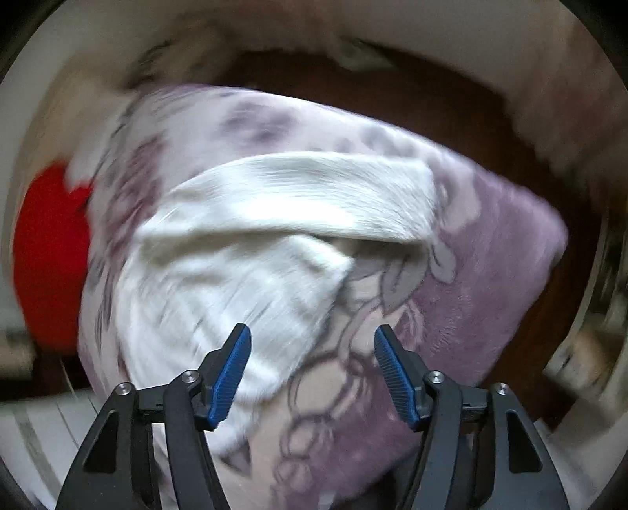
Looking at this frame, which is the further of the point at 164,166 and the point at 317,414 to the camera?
the point at 164,166

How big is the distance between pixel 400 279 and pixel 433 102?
0.954m

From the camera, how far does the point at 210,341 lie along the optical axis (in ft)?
1.300

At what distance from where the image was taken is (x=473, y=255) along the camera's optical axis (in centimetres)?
29.8

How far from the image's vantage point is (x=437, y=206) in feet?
1.066

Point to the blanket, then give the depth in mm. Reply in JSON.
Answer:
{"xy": [470, 294], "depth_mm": 294}

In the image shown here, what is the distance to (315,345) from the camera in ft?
1.195

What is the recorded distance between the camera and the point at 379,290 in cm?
34.3

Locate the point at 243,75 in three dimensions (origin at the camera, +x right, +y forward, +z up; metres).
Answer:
(-0.456, 1.148, 1.234)

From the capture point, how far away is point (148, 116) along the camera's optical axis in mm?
619

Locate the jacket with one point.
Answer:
[236,254]

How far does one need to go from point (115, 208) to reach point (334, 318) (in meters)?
0.803

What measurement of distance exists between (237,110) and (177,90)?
0.418 meters

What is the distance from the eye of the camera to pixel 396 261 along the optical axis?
0.339 meters

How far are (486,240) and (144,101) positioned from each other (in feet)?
4.193

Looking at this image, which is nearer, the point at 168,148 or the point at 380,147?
the point at 380,147

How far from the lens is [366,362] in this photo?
1.101 ft

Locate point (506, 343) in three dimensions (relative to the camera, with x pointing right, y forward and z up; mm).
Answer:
(293, 266, -118)
